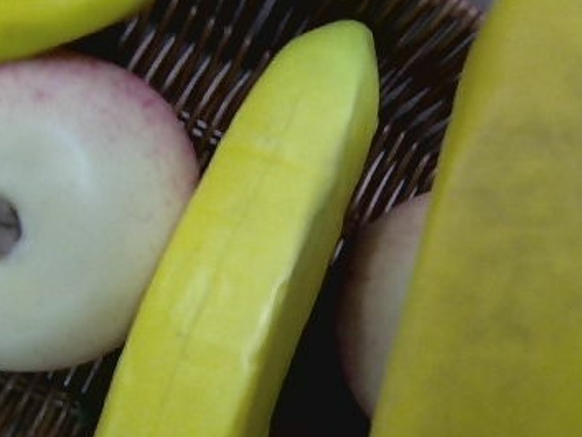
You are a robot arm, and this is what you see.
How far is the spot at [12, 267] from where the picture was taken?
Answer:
Roughly 17.3 cm
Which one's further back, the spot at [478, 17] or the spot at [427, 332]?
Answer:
The spot at [478, 17]
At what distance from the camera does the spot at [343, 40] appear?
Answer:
Roughly 19.3 cm
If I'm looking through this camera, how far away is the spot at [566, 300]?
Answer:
Roughly 10.4 cm
